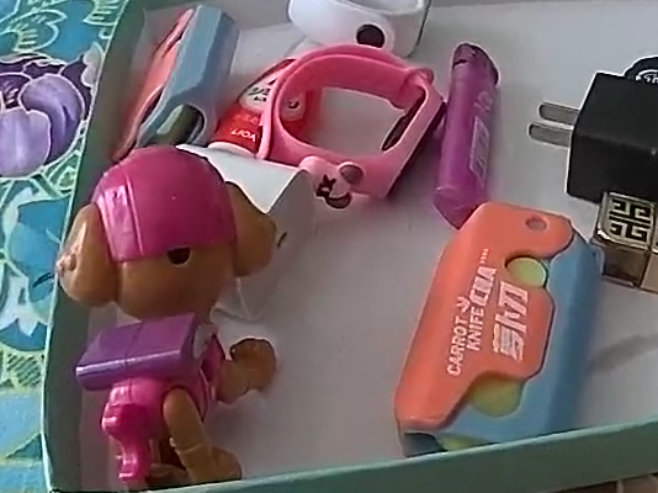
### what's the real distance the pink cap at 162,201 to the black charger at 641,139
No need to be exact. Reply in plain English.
Close to 13 centimeters.

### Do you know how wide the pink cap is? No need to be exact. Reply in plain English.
Roughly 3 centimeters.

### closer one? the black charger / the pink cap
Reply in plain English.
That's the pink cap.

